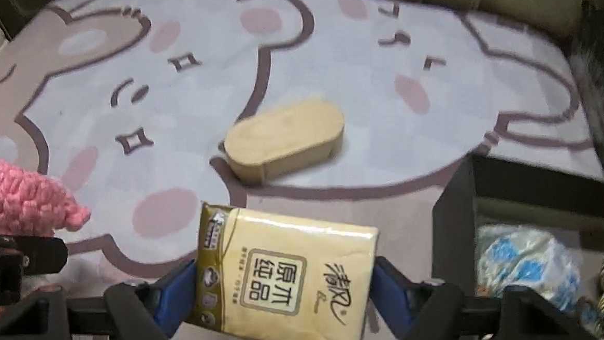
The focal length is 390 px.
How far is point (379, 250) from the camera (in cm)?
25.2
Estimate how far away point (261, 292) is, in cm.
12.0
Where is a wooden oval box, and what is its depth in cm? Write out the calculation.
Location: (284, 142)
Endpoints: (226, 161), (344, 118)
Apparent size = √((344 − 226)² + (161 − 118)²) = 126 px
True size ≈ 9.3 cm
Depth = focal length × true size / apparent size = 390 × 9.3 / 126 = 28.8 cm
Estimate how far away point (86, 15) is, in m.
0.425
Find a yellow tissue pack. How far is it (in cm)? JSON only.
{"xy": [287, 280], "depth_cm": 11.9}
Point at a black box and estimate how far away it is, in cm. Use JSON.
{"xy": [455, 225], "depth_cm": 22.1}
